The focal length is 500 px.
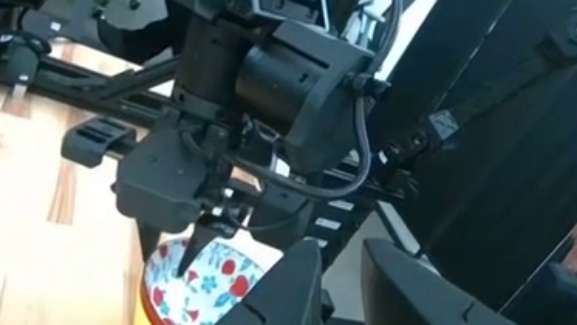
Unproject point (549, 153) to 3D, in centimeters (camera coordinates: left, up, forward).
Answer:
(-113.6, 3.7, 214.5)

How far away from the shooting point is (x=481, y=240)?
2335 millimetres

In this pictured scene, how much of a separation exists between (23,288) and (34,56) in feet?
1.10

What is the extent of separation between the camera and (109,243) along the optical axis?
0.46 metres

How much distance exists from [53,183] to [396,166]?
0.52 meters

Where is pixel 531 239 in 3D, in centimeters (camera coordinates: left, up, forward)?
(-105.4, -33.2, 213.3)

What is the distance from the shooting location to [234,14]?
11.64 inches

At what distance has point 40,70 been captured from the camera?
0.61 metres

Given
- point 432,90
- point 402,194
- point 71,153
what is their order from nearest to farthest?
point 71,153 → point 402,194 → point 432,90

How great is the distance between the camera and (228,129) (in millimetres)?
320

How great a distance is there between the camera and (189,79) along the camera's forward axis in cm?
31.7

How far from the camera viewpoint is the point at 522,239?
2167 millimetres

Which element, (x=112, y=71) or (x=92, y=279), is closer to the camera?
(x=92, y=279)

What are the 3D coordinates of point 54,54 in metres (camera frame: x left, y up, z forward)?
(0.317, 0.146, 0.688)

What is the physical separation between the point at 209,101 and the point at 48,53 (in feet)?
1.32

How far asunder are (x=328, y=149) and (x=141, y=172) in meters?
0.11

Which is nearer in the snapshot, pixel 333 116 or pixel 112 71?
pixel 333 116

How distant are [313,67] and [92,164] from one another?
0.18 m

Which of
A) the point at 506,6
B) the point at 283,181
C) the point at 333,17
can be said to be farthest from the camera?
the point at 506,6

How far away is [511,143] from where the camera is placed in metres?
2.32

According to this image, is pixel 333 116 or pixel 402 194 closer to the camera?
pixel 333 116

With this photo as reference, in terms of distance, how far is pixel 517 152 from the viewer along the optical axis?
2285mm

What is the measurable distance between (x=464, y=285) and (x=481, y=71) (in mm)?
1104
